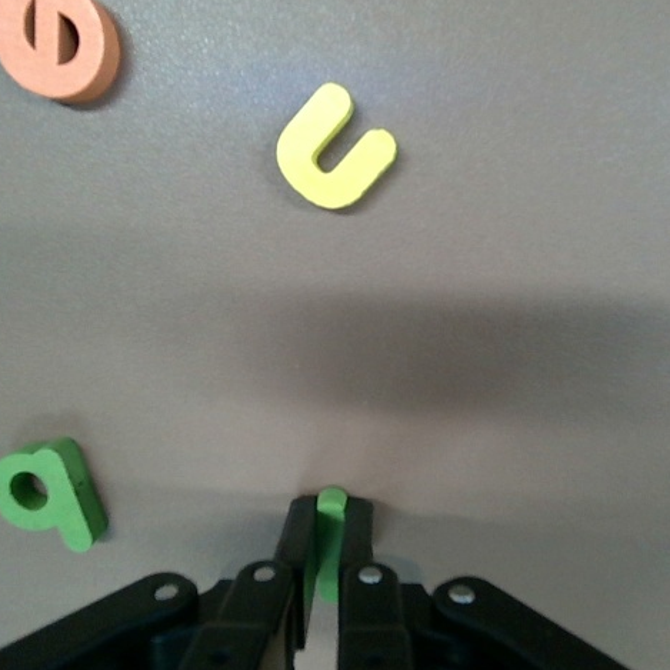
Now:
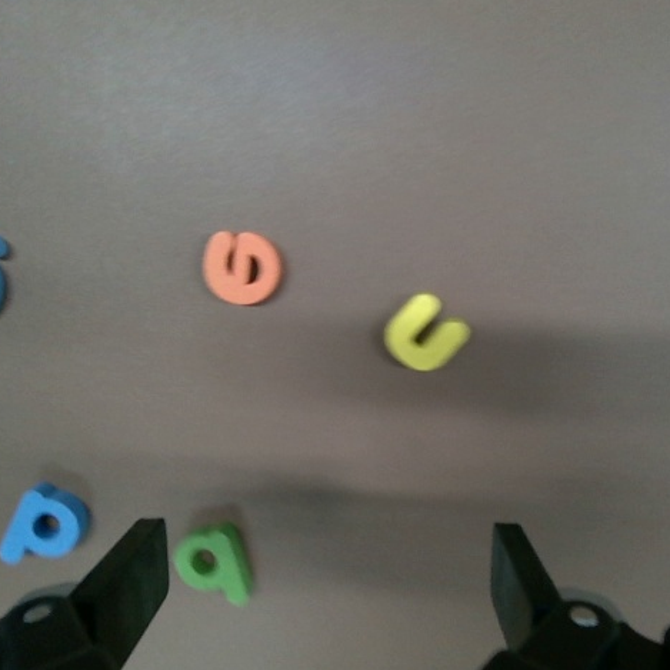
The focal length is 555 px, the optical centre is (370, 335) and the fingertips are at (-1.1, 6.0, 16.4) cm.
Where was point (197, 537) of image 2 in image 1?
[19, 456]
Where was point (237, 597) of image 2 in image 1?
[77, 539]
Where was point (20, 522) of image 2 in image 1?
out of view
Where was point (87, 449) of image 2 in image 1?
out of view
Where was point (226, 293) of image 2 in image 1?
[28, 78]
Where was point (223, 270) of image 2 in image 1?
[22, 39]
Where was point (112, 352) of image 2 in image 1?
out of view
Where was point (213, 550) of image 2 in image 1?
[41, 474]
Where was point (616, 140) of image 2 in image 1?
out of view
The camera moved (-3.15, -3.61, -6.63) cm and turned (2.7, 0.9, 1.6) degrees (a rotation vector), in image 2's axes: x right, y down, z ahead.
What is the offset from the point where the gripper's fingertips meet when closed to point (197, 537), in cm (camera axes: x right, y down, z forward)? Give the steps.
Same point in image 1: (19, 456)
Lens distortion: small
Without the rotation = (19, 456) rotated by (-2.7, -0.9, -1.6) degrees = (6, 495)
Shift in x = 6 - 197 = -191 px
Pixels from centre = 6 - 370 = -364 px
Depth = (focal length · move right - pixels from centre · move ahead) / shift = (555 · (-3.15) - (-364) · (-6.63)) / (-191) = (-1748.25 - 2413.32) / (-191) = -4161.57 / (-191) = 21.8 cm
Right of the camera = (x - centre x) · depth / focal length = (197 - 370) · 21.8 / 555 = -6.8 cm
Down from the camera = (y - centre y) · depth / focal length = (537 - 335) · 21.8 / 555 = 7.9 cm
From the fingertips = (right, down, depth) - fingertips = (-6.8, 7.9, 21.8) - (-1.1, 6.0, 16.4) = (-5.7, 1.9, 5.4) cm
Between the fingers? no
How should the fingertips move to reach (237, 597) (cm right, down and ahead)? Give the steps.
Same point in image 1: (77, 539)
Lens distortion: small
Without the rotation = (77, 539) rotated by (-2.7, -0.9, -1.6) degrees = (66, 580)
Shift in x = 66 - 237 = -171 px
Pixels from centre = 66 - 370 = -304 px
Depth = (focal length · move right - pixels from centre · move ahead) / shift = (555 · (-3.15) - (-304) · (-6.63)) / (-171) = (-1748.25 - 2015.52) / (-171) = -3763.77 / (-171) = 22.0 cm
Right of the camera = (x - centre x) · depth / focal length = (237 - 370) · 22.0 / 555 = -5.3 cm
Down from the camera = (y - centre y) · depth / focal length = (597 - 335) · 22.0 / 555 = 10.4 cm
From the fingertips = (right, down, depth) - fingertips = (-5.3, 10.4, 22.0) - (-1.1, 6.0, 16.4) = (-4.2, 4.4, 5.6) cm
Between the fingers? no
